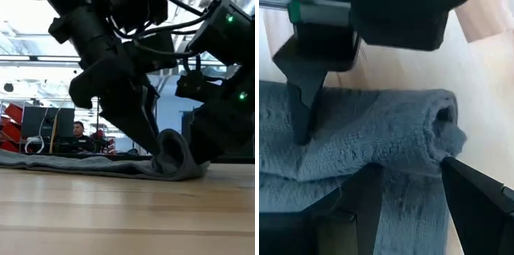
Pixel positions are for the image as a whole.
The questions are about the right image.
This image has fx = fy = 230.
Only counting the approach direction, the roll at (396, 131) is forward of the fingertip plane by 1 centimetre.
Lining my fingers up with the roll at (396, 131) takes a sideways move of 1 centimetre left.
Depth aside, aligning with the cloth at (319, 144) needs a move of 5 centimetres left and 0 centimetres up.
